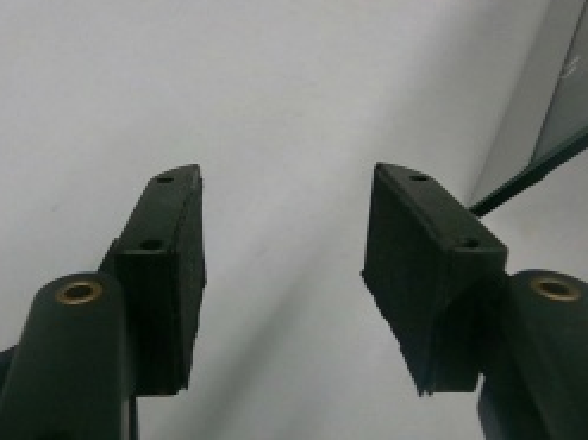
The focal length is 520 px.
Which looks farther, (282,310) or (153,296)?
(282,310)

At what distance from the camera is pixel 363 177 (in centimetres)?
17.7

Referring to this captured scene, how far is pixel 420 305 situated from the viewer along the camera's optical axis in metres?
0.09

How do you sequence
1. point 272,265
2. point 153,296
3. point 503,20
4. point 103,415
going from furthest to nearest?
1. point 503,20
2. point 272,265
3. point 153,296
4. point 103,415

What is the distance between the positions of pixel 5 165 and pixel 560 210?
0.606 ft

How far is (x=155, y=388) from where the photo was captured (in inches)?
3.36

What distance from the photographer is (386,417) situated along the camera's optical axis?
138mm

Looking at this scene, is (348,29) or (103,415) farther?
(348,29)

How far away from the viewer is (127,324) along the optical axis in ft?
0.24

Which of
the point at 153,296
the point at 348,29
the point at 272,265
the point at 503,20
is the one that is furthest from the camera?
the point at 503,20

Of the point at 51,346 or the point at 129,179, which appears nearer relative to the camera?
the point at 51,346

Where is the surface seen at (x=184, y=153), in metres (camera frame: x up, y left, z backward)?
(0.022, 0.036, -0.169)

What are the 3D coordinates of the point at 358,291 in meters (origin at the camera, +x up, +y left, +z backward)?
(-0.021, -0.019, -0.155)

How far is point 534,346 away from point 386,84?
15.2 cm

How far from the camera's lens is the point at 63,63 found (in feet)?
0.59

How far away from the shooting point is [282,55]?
0.655 feet

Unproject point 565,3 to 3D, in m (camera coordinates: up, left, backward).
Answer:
(0.091, -0.114, -0.228)

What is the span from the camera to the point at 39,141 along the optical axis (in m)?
0.16

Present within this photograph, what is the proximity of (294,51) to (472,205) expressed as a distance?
8.9 centimetres

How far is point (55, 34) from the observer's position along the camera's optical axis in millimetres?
185

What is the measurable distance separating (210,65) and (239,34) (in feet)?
0.07

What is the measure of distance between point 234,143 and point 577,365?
13.1cm

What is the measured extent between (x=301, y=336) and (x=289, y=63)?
10.7 centimetres
